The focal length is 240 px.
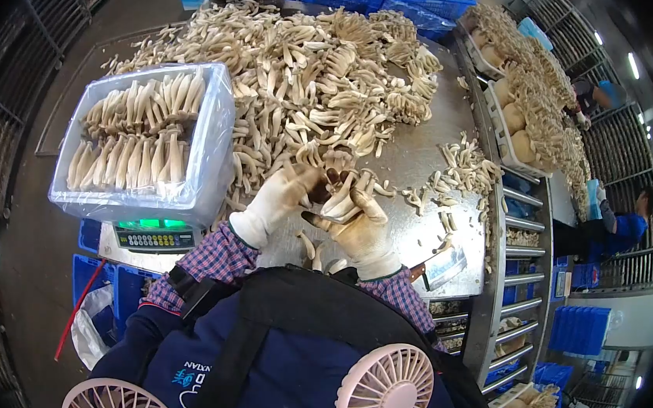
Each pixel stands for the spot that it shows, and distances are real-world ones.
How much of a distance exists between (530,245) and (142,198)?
1.577m

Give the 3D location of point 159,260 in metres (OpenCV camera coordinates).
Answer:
(-0.444, 0.147, 0.512)

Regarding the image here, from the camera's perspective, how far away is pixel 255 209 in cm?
33.0

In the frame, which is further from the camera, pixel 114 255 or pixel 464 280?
pixel 464 280

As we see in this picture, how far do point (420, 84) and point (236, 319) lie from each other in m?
0.924

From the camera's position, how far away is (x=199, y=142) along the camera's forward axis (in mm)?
349

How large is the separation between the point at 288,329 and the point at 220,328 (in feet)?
0.206

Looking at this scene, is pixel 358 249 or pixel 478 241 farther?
pixel 478 241

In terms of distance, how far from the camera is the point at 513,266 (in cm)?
145.3

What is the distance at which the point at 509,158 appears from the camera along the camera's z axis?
2.696ft

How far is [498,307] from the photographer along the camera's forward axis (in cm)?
66.5

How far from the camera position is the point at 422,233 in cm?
68.7

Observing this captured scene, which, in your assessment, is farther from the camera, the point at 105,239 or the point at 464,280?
the point at 464,280

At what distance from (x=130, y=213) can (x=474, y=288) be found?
1.097 m

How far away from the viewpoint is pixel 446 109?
0.865 meters

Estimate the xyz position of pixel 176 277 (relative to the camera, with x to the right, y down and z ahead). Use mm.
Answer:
(-210, 102, 278)

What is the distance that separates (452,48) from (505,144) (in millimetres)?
668

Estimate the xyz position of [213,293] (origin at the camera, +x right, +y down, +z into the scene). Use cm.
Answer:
(-14.2, 11.2, 26.3)

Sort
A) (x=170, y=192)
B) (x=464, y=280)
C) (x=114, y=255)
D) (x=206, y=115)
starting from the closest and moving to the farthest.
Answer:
(x=170, y=192) → (x=206, y=115) → (x=114, y=255) → (x=464, y=280)

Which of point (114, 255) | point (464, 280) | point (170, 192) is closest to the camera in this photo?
point (170, 192)

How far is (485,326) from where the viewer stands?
675 mm

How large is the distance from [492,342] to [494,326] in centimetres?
6.9

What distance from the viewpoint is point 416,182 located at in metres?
0.718
